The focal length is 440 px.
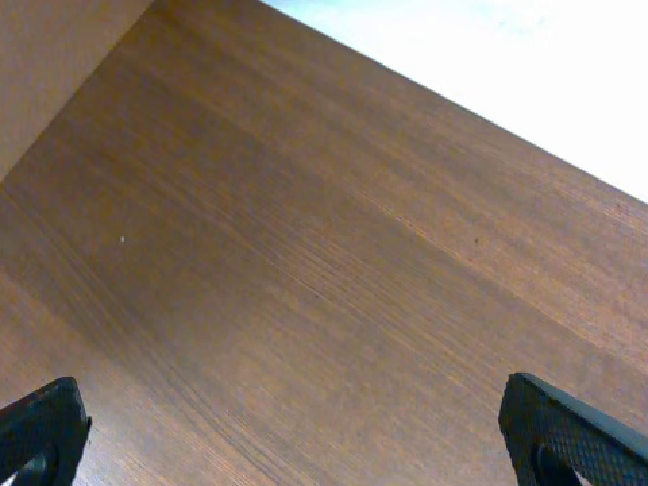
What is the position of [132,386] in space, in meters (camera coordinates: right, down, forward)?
(-0.189, 0.142, 0.421)

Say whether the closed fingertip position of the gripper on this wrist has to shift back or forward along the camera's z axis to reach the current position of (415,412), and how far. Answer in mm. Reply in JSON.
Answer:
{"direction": "forward", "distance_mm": 310}

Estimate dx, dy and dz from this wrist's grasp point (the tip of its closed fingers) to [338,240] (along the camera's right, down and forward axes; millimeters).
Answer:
(20, -36, 354)

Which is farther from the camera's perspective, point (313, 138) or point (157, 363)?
point (313, 138)

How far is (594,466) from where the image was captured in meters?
0.07

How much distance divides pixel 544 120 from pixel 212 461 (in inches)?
18.41

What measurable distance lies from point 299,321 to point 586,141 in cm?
33.8

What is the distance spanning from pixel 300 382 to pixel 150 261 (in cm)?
20.0

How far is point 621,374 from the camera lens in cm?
40.6

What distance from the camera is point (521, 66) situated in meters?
0.48

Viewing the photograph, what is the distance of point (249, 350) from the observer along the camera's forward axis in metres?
0.42

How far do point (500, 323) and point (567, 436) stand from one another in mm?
370

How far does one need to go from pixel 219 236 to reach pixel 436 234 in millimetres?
222

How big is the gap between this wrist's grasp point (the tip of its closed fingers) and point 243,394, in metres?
0.35

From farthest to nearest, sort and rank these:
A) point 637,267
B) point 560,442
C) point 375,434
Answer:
point 637,267 → point 375,434 → point 560,442

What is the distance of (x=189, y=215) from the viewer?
46.3 cm

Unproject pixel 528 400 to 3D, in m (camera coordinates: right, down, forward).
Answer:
(0.040, 0.031, 0.088)

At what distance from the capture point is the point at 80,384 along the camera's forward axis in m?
0.42

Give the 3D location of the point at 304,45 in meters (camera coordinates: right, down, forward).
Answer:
(-0.023, -0.230, 0.509)

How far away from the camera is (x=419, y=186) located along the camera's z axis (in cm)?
45.9

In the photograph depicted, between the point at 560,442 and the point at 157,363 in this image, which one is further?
the point at 157,363

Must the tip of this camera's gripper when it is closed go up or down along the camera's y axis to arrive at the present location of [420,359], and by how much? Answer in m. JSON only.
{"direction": "down", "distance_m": 0.076}

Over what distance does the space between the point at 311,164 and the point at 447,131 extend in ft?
0.49

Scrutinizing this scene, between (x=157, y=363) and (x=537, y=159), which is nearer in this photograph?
(x=157, y=363)

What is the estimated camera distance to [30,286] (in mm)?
450

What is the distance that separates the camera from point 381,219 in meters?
0.45

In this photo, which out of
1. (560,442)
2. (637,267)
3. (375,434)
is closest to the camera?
(560,442)
